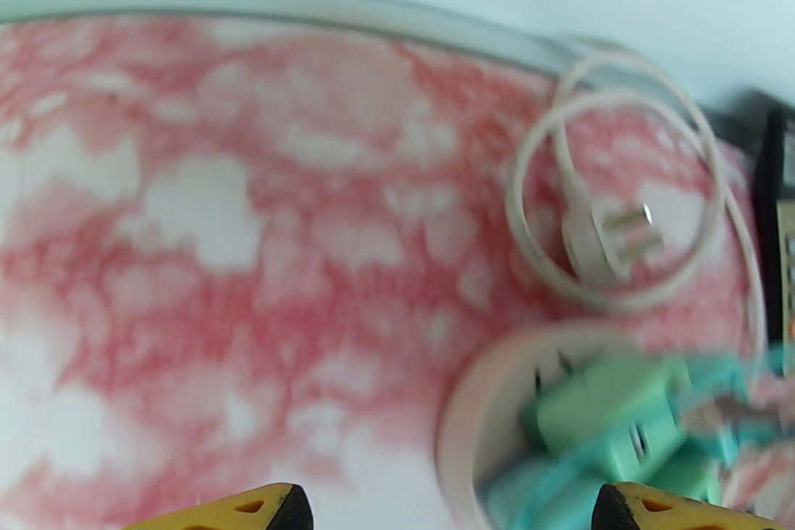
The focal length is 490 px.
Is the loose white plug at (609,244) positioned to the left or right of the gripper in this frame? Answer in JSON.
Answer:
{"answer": "right"}
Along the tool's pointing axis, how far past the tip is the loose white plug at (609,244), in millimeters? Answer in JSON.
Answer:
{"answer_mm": 112}
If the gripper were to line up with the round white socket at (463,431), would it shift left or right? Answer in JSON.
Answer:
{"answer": "right"}
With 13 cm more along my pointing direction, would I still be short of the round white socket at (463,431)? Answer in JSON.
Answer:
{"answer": false}
